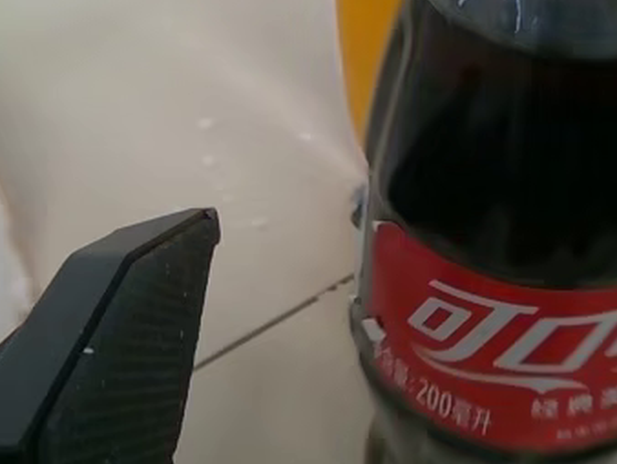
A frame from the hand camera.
Depth check: which is nearer the camera, pixel (426, 296) or pixel (132, 335)? Reply in plain English. Answer: Pixel (132, 335) is closer to the camera.
Could you work out the distance between pixel (62, 362) and pixel (426, 296)? Reply in plain English. Answer: Around 1.9 inches.
Along the viewing direction, how far away is pixel (62, 362)? Reply in plain English. Answer: Somewhere near 2.6 inches.
Which object has the greater depth, pixel (397, 441) or pixel (75, 258)? Reply in plain English. Answer: The more distant is pixel (397, 441).
What depth would a depth sensor at the camera report for pixel (402, 353)? Reply in plain English. Answer: I'd say 4.2 inches.
Let me check the distance from pixel (402, 353) to pixel (132, 335). Reply in plain English. Answer: Roughly 1.7 inches.
Guess how far pixel (420, 296) is from the lens. Reply in plain English. Answer: 3.9 inches from the camera.
Estimate the distance that separates pixel (420, 296) and pixel (75, 258). Reply in plain English. Answer: That's roughly 1.7 inches.
